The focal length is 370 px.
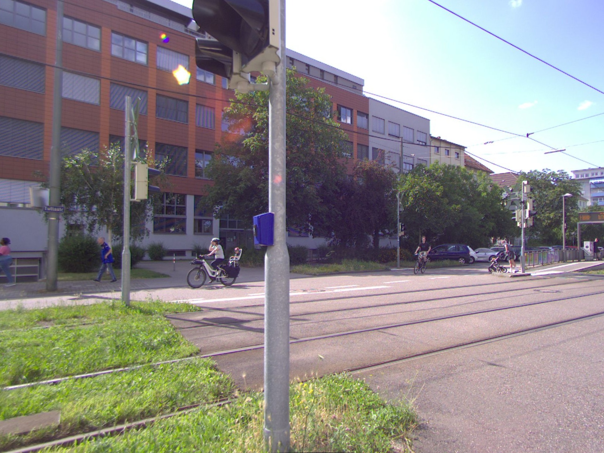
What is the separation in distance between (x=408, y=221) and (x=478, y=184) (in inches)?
704

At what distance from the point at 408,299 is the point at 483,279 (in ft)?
20.8

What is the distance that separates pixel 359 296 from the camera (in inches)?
372

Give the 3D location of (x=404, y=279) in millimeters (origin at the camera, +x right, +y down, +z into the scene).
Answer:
(3893, 1931, 13853)

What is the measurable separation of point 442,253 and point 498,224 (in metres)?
16.5

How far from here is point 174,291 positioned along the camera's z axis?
10869mm

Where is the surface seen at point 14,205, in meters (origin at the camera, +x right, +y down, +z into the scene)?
(-20.59, -1.41, 27.71)

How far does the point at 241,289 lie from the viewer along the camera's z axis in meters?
11.5

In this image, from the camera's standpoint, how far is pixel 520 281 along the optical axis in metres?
13.0

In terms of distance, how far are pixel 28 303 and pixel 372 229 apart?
24332 millimetres

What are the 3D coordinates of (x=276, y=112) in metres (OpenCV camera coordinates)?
(-0.16, -0.70, 2.38)

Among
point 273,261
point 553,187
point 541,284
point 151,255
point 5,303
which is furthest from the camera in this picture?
point 553,187

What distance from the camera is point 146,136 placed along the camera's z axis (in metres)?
33.2

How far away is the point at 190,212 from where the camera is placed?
3538 centimetres

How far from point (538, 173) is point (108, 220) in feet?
196

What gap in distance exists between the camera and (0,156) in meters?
27.3

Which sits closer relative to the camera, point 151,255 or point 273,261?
point 273,261

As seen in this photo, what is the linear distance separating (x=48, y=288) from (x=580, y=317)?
14549 millimetres

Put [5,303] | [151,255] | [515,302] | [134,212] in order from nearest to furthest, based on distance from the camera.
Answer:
[515,302], [5,303], [134,212], [151,255]

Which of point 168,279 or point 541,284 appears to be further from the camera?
point 168,279

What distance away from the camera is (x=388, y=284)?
11.9 metres

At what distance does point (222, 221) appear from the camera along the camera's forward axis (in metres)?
40.3

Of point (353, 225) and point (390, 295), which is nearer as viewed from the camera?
point (390, 295)
